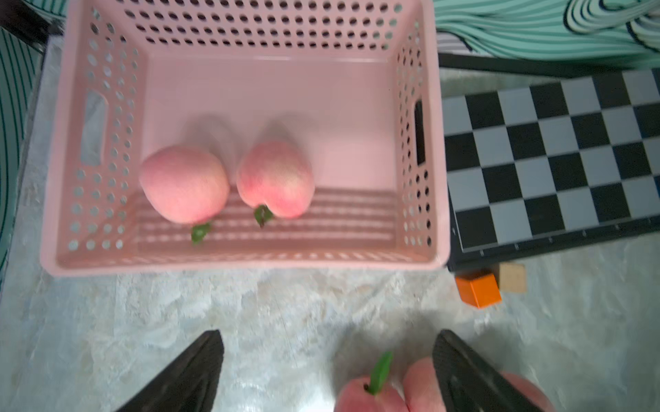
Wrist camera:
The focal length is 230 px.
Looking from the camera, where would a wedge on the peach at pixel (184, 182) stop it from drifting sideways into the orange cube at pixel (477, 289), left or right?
Right.
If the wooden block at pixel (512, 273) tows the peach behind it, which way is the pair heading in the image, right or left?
Right.
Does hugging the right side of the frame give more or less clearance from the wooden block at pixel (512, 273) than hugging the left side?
Less.
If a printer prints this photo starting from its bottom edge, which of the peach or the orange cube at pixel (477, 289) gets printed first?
The orange cube.
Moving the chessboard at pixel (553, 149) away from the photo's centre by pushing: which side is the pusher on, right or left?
Left.
